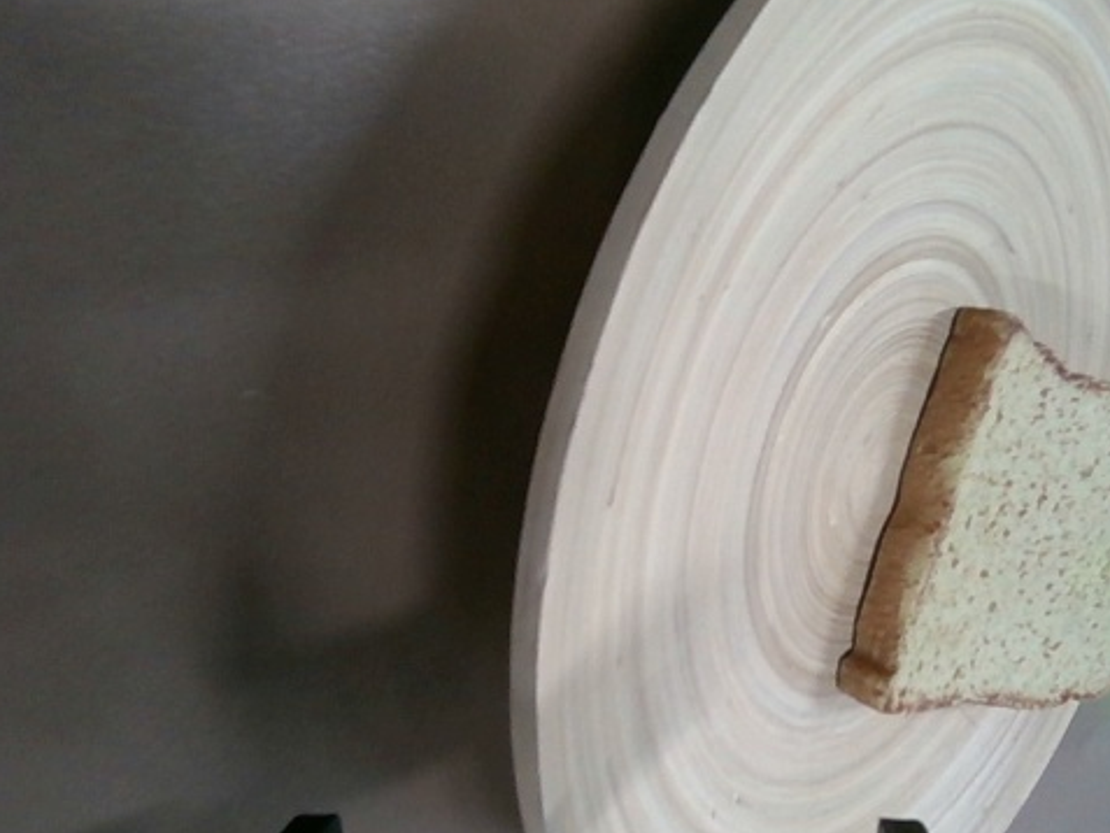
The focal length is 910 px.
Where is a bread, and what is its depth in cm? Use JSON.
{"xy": [1034, 534], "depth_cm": 28.4}
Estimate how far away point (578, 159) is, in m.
0.166
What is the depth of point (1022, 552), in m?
0.282
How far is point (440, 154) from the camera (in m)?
0.146
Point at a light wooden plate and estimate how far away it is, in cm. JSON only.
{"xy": [899, 143], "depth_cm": 20.3}
